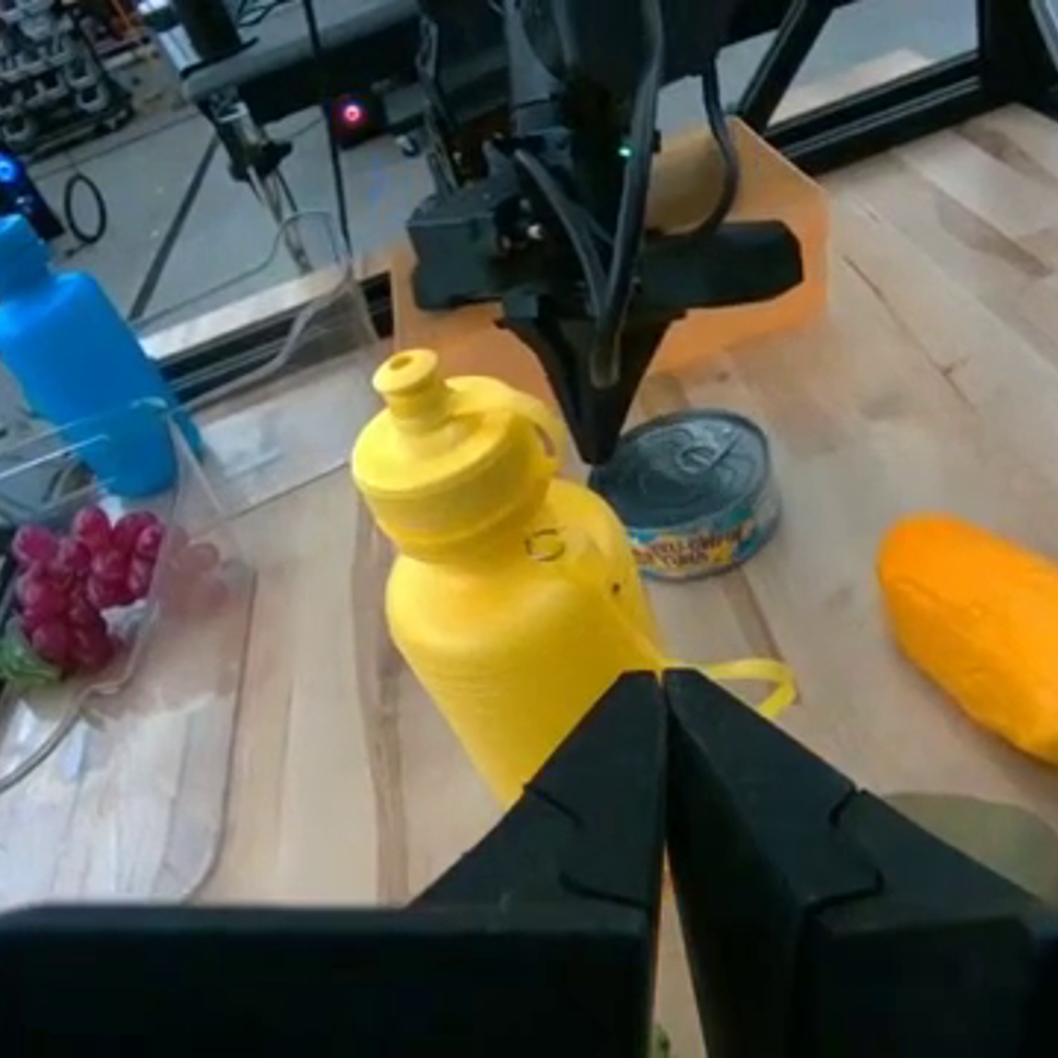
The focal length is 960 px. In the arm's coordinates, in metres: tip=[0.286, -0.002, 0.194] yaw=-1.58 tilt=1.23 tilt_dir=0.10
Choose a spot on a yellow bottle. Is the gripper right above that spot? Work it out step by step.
Yellow bottle: pixel (518, 612)
Going straight down, the gripper lands: below the image
Offset right in the image ≈ -0.051 m
Offset up in the image ≈ 0.103 m
Image right, in the arm's axes = (cos(yaw), sin(yaw)) = (cos(-1.58), sin(-1.58)) = (-0.009, -1.000)
Image up, in the arm's axes = (-sin(yaw), cos(yaw)) = (1.000, -0.009)
Move = offset right · image right + offset up · image up = -0.051 · (-0.009, -1.000) + 0.103 · (1.000, -0.009) = (0.103, 0.050) m
Target = tip + move = (0.286, -0.002) + (0.103, 0.050) = (0.389, 0.048) m
Length of the move = √(0.103² + 0.050²) = 0.114 m
Lined up (within 0.02 m)? 0.114 ≥ 0.02, so no
